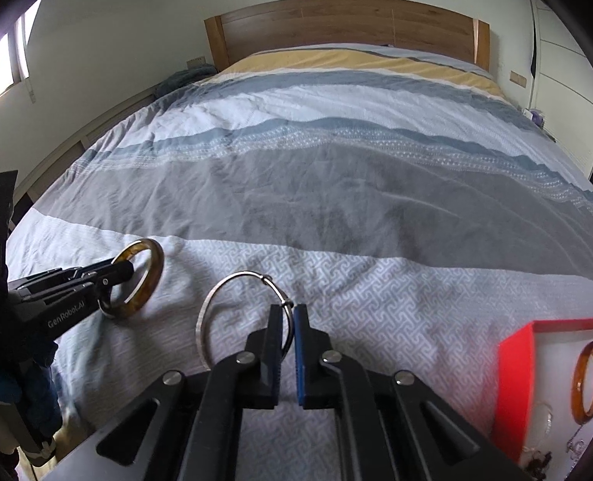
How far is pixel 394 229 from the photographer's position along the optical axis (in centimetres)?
17.1

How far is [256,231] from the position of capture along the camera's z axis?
0.186 metres

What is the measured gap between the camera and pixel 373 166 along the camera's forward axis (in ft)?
0.758

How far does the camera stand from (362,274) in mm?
149

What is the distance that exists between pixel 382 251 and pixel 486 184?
186mm

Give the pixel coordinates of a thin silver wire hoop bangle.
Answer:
[215, 298]

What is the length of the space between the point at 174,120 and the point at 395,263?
2.111 feet

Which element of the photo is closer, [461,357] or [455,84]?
[461,357]

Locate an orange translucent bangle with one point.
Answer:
[585,383]

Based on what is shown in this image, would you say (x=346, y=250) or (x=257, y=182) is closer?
(x=346, y=250)

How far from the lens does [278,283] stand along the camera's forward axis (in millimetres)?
153

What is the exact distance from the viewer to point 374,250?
16.0cm

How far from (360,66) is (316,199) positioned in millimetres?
959

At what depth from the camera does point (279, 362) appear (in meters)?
0.078

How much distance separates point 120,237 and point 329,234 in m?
0.223

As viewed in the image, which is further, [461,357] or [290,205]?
[290,205]

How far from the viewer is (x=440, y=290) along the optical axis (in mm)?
133

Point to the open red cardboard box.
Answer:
(514, 375)

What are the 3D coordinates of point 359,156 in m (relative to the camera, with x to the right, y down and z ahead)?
(0.070, -0.094, 0.246)

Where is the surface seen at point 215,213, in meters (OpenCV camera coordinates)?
(-0.075, -0.025, 0.210)
